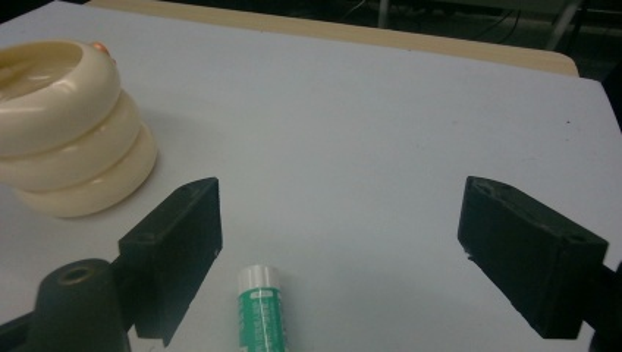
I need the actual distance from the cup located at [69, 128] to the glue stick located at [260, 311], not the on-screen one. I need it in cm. 15.7 cm
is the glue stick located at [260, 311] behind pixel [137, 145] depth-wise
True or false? False
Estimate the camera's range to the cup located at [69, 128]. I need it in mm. 190 mm
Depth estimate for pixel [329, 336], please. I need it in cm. 18.2 cm
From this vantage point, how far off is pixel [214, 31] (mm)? 445 mm
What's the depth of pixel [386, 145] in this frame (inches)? 11.1 in
